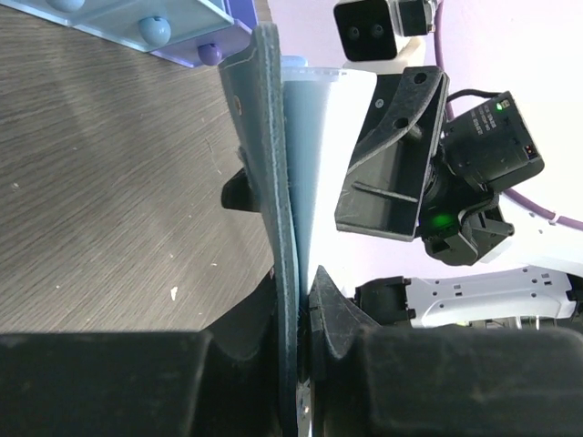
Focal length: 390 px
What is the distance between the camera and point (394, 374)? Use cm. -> 3.2cm.
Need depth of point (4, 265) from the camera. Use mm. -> I'd say 177mm.
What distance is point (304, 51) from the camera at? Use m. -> That's 0.697m.
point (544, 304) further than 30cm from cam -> yes
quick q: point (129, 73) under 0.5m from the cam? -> yes
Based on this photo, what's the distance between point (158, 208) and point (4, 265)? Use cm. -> It's about 12.1cm.
